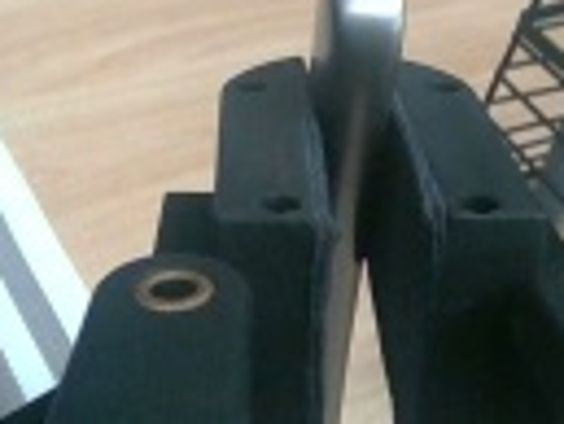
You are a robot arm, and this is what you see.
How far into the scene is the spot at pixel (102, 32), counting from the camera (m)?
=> 0.453m
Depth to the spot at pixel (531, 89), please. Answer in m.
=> 0.494m
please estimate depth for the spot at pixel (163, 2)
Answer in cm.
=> 48.1cm
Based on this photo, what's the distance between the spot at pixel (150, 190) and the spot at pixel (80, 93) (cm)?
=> 6.4cm
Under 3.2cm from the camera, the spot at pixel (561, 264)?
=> no
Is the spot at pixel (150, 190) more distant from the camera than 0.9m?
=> no
